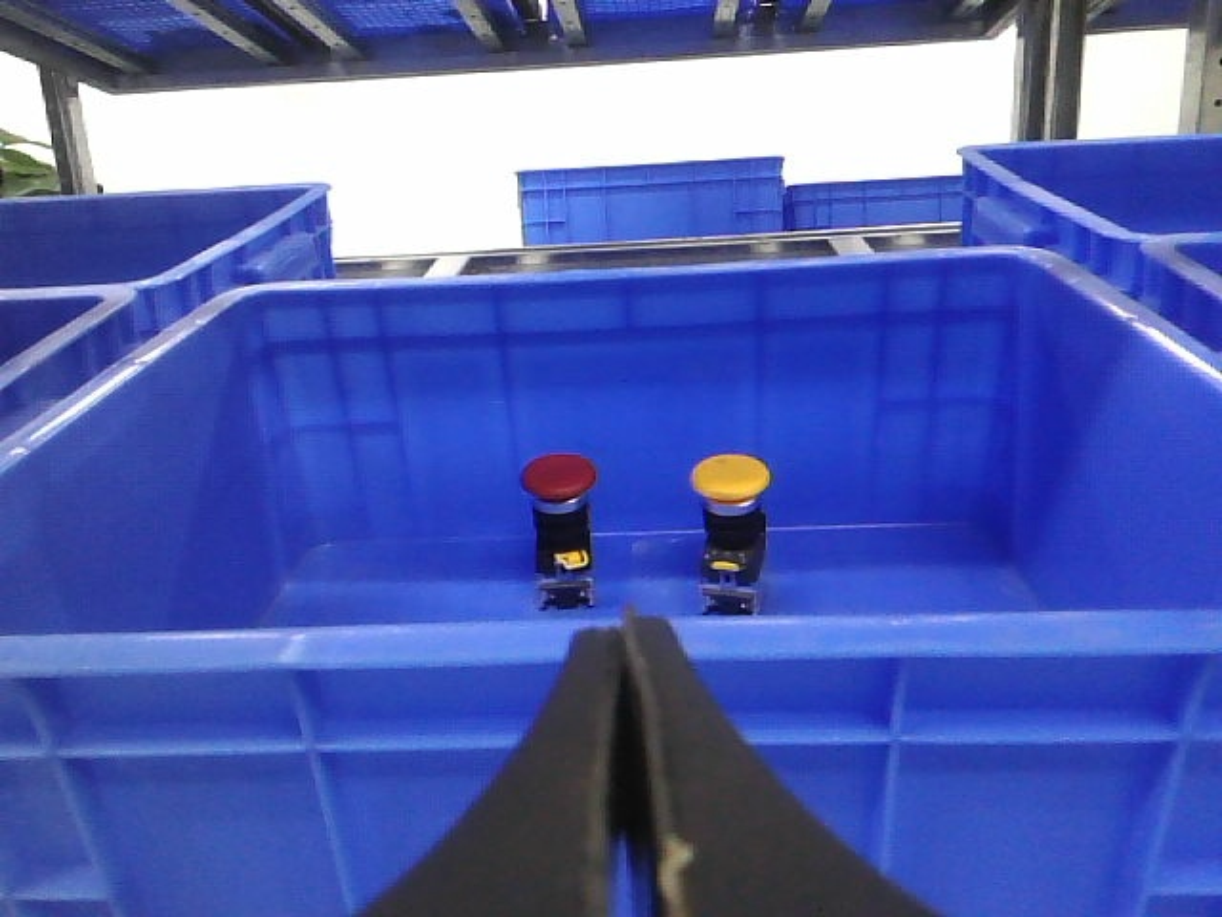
The distance from the camera to the red button @ column 558, row 480 comes out to 0.472 m.
A grasp on the yellow button @ column 730, row 476 requires a jaw opening of about 0.040 m.
Side to side, the width of the red button @ column 558, row 480 is about 0.038 m.
Going straight from the yellow button @ column 730, row 476 to the red button @ column 558, row 480 covers 0.086 m.
